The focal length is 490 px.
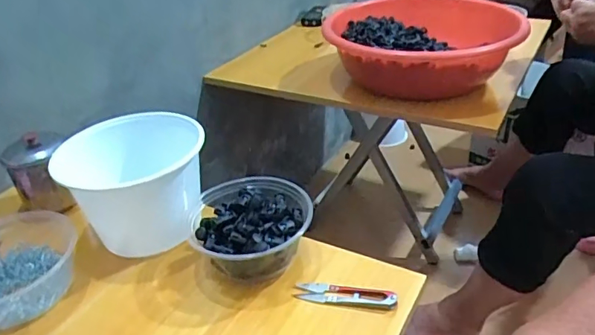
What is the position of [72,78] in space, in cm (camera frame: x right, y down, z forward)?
(-32.5, -12.9, 70.9)

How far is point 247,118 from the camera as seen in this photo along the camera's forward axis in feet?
3.976

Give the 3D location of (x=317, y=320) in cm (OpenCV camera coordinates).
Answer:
(1.9, 14.5, 46.6)

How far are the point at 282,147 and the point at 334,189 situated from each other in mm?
175

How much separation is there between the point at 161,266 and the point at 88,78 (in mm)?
339

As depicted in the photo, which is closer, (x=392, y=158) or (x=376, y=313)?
(x=376, y=313)

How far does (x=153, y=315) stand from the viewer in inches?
19.08

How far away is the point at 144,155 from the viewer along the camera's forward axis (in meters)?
0.553

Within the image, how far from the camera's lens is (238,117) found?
1.168 m

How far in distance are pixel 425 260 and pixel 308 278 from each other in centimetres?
76.4

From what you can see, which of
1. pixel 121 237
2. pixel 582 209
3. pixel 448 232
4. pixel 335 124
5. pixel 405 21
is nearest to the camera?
pixel 121 237

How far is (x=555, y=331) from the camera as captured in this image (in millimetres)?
284

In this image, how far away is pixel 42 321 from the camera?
482 millimetres

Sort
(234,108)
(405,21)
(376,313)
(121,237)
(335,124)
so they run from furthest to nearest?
(335,124), (234,108), (405,21), (121,237), (376,313)

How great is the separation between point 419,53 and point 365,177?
2.671ft

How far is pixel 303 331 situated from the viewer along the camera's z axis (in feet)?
1.509

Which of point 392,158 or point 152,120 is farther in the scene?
point 392,158

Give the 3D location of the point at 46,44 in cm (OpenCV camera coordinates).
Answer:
(-35.0, -17.2, 68.4)

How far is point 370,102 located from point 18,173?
534 millimetres

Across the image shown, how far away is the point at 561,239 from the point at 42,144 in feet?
2.527

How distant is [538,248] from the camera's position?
31.54 inches

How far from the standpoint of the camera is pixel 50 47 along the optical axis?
2.255 feet

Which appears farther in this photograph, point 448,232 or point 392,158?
point 392,158
